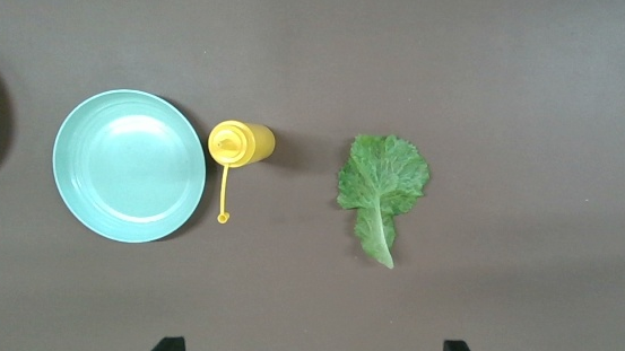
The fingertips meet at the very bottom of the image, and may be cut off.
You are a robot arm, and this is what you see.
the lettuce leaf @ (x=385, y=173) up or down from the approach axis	Up.
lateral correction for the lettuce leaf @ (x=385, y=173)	Right.
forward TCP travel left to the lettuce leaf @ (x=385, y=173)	16.1 in.
